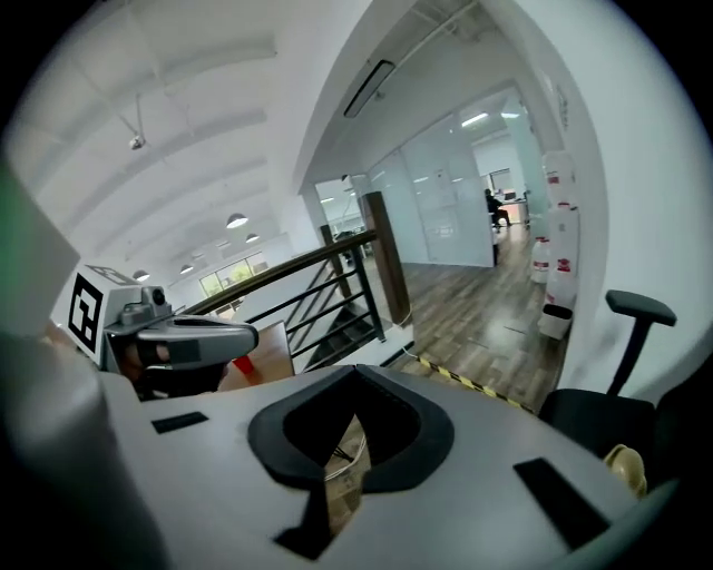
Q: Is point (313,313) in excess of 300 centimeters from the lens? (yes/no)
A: No.
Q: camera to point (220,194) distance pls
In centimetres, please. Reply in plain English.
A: The range from the camera to point (220,194) is 356 centimeters.
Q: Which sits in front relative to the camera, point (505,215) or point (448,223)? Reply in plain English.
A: Between point (505,215) and point (448,223), the one closer to the camera is point (448,223).
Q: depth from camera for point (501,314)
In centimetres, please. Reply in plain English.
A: Point (501,314) sits 127 centimeters from the camera.
